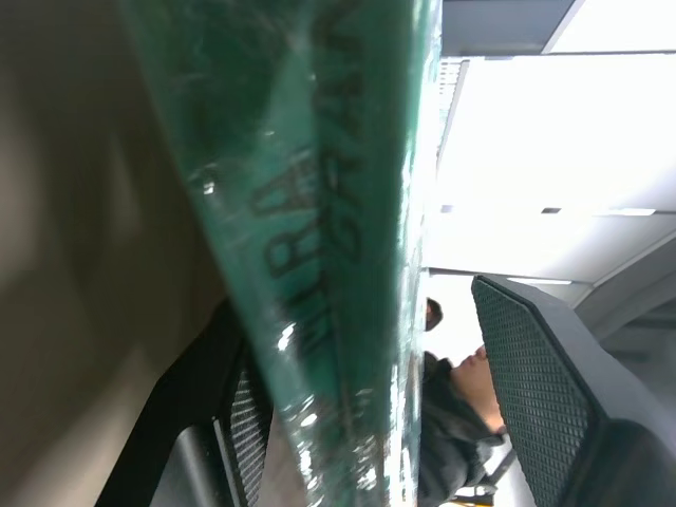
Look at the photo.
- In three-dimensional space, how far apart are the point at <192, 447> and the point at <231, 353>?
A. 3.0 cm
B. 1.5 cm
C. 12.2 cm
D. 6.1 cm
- B.
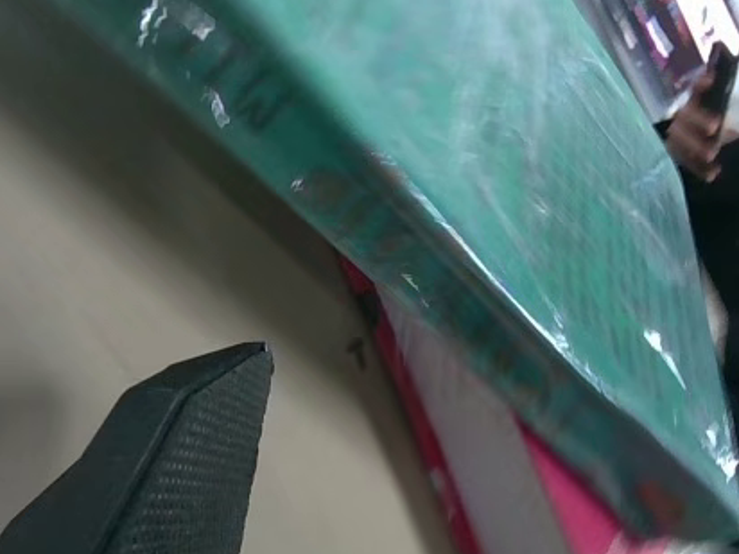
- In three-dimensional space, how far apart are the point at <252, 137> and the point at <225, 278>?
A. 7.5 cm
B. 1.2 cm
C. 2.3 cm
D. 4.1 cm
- D.
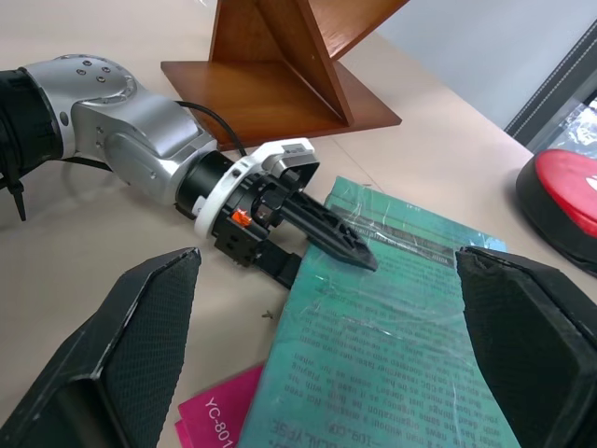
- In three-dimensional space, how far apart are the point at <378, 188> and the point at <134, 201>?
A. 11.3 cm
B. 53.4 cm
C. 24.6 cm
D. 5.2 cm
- C.
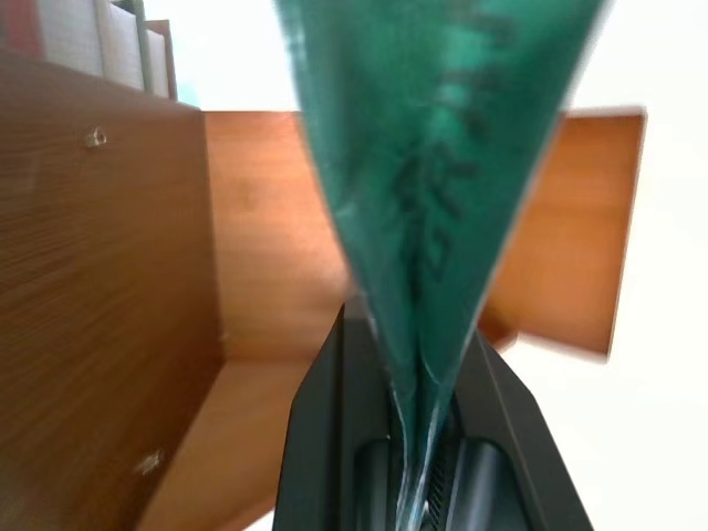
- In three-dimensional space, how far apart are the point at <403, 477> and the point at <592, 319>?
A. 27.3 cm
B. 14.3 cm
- A.
